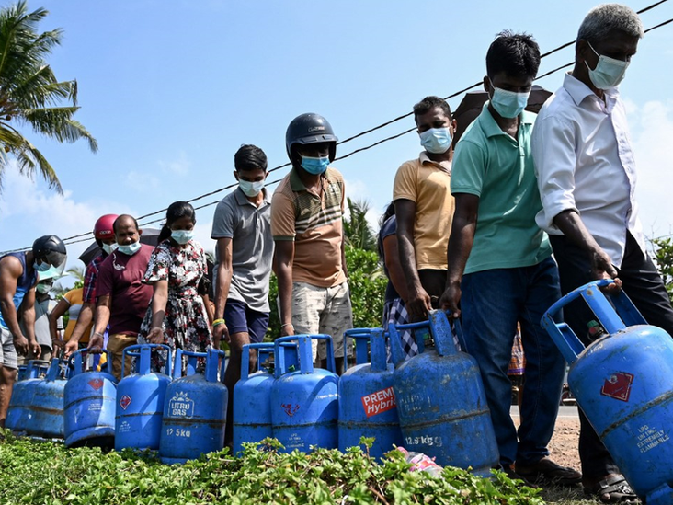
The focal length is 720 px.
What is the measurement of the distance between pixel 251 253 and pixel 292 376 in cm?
192

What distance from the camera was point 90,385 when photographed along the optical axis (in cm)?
547

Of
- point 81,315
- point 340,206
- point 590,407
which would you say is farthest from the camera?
point 81,315

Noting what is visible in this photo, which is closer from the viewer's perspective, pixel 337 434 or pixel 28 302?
pixel 337 434

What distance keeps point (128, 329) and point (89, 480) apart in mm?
3214

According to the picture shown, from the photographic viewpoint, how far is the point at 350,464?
262cm

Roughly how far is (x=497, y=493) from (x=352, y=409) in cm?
114

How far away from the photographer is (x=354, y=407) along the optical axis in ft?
11.6

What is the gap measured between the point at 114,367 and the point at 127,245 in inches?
43.9

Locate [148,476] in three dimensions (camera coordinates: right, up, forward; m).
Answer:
(-0.90, -1.07, 3.46)

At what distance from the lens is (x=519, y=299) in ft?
12.2

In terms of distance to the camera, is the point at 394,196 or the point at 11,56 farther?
the point at 11,56

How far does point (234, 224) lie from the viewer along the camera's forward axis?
5.55 meters

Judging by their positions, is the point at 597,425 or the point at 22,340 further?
the point at 22,340

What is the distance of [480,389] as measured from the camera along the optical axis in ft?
10.9

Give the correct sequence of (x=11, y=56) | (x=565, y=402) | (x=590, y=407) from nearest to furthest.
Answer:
(x=590, y=407), (x=565, y=402), (x=11, y=56)

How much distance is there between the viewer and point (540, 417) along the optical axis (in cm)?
373

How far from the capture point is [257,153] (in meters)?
5.72

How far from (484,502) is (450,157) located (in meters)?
2.79

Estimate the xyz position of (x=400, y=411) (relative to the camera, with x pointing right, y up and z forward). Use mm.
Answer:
(297, -738, 3350)

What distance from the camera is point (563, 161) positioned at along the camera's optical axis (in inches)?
131

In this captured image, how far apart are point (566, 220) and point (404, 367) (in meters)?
0.99

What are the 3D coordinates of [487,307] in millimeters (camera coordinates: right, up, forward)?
(762, -278, 3634)
